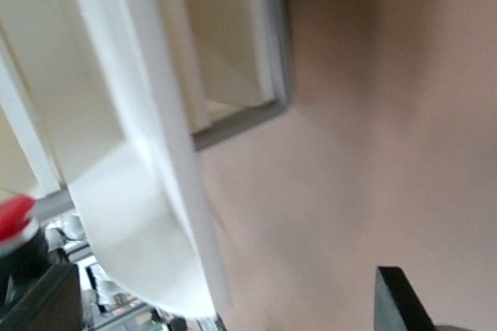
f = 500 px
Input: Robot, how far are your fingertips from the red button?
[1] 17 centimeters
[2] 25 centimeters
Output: 2
